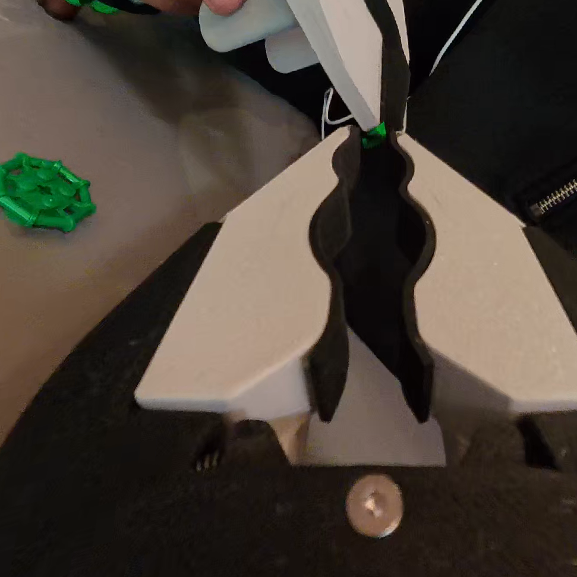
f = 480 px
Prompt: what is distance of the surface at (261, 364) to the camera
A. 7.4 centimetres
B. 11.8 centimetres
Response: A.

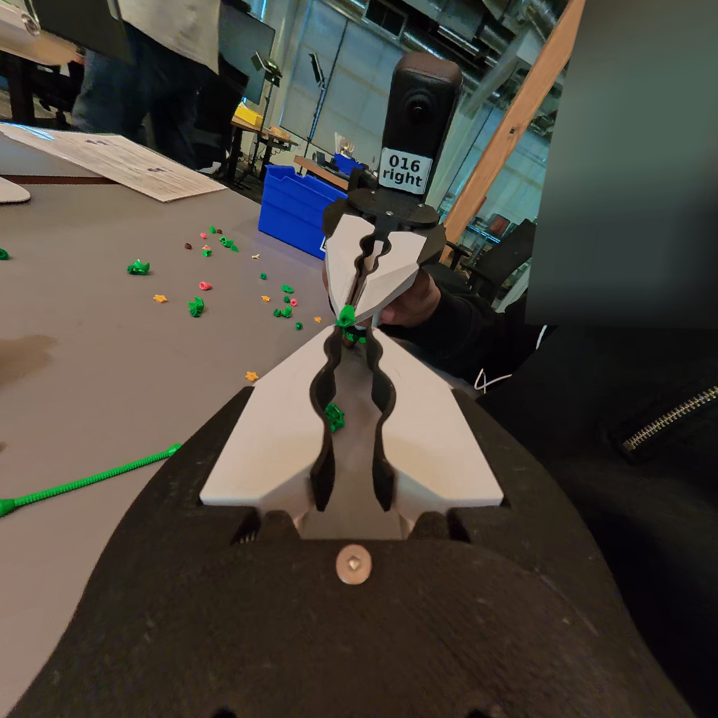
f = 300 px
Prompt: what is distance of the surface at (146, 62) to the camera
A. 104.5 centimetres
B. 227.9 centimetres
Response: A.

